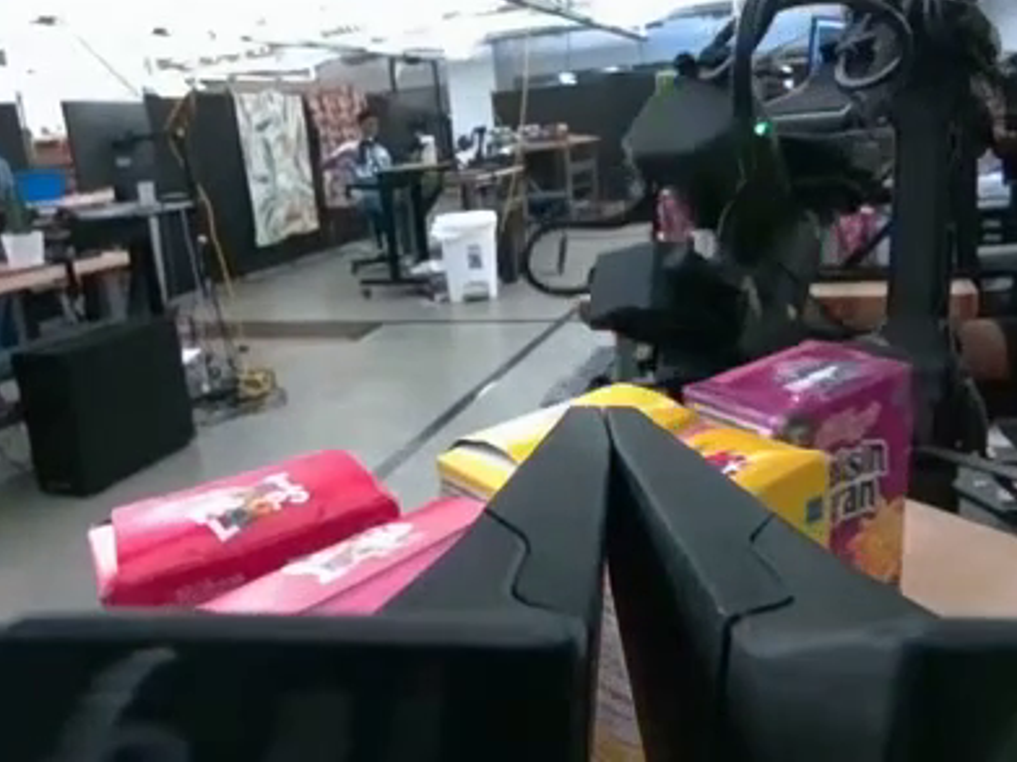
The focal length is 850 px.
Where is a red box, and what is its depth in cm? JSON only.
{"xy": [191, 542], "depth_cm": 20.4}
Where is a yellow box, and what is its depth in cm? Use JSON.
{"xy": [503, 435], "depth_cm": 23.1}
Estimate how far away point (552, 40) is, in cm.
563.5
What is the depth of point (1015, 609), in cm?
35.1
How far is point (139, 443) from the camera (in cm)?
328.0
